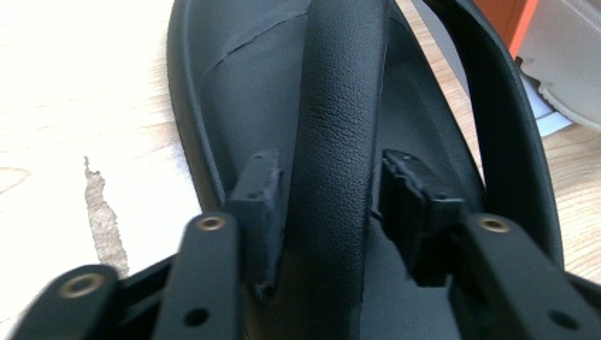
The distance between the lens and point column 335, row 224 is 0.075m.
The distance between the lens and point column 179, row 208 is 0.121m.
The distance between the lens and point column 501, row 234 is 0.065m.
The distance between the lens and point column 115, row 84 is 0.130m.
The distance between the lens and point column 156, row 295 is 0.063m.
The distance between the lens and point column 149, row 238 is 0.116m.
